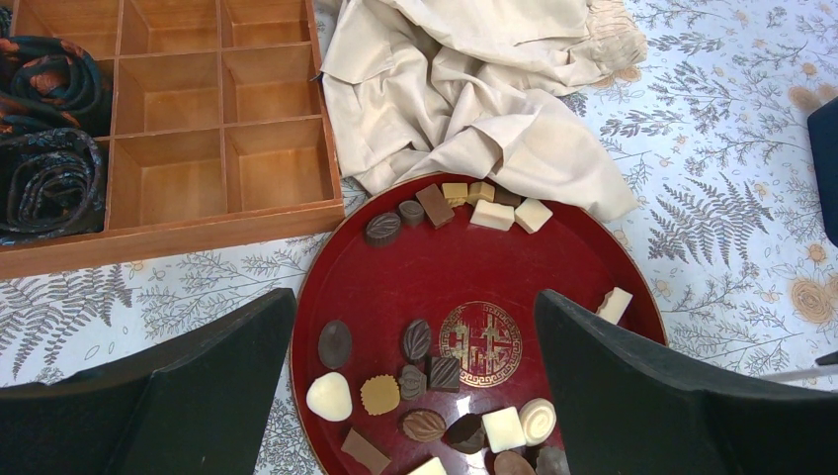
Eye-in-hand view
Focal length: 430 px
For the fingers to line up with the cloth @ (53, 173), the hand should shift 28.3 cm left.
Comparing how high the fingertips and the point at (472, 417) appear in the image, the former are higher.
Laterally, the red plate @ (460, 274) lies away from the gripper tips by 3.6 cm right.
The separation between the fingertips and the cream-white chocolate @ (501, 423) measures 20.9 cm.
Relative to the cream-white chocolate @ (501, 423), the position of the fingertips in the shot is higher.
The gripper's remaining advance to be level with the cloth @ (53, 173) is 16.8 cm.
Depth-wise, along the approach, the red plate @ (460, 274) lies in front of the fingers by 13.5 cm.
